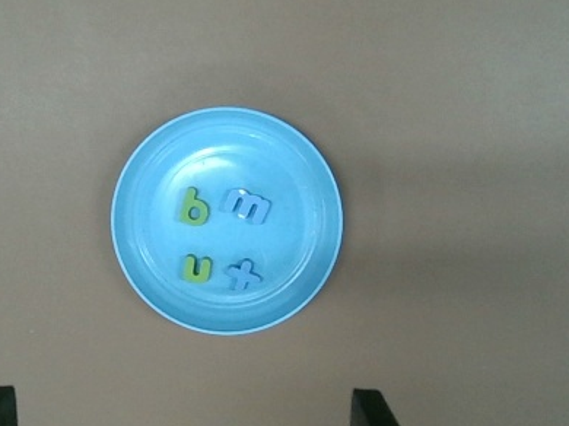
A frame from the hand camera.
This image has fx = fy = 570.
- Tell me the width of the blue plate in the real world. Use inches.
- 7.9 inches
- What is the distance between the camera and the blue plate in inches?
- 20.1 inches
- How far is the blue plus-shaped letter at (241, 273) located from the blue plate at (229, 219) in inches?
- 2.0 inches
